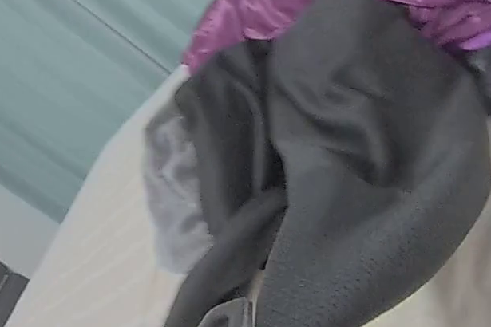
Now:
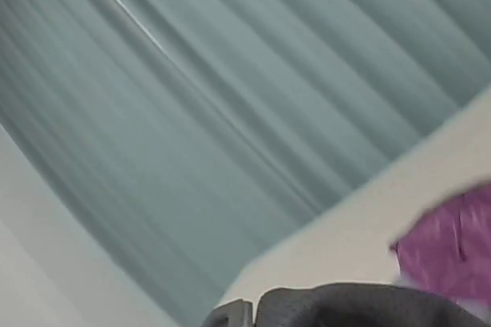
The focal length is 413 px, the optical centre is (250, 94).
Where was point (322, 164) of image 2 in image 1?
[169, 26]
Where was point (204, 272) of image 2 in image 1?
[68, 159]
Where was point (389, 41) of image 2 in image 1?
out of view
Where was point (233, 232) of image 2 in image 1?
[92, 112]
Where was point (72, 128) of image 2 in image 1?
out of view
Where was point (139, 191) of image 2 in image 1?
out of view
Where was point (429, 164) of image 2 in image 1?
out of view
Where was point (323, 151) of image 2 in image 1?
[167, 10]
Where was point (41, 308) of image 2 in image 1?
out of view
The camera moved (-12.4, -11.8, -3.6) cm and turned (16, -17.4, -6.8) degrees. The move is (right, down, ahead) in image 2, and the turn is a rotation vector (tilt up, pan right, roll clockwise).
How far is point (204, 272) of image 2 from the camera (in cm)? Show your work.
Same point in image 1: (68, 159)
Lens distortion: too large to triangulate
Depth ~ 237.2 cm
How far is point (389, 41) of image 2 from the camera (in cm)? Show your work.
Same point in image 1: out of view, so can't triangulate
Depth ~ 151.2 cm
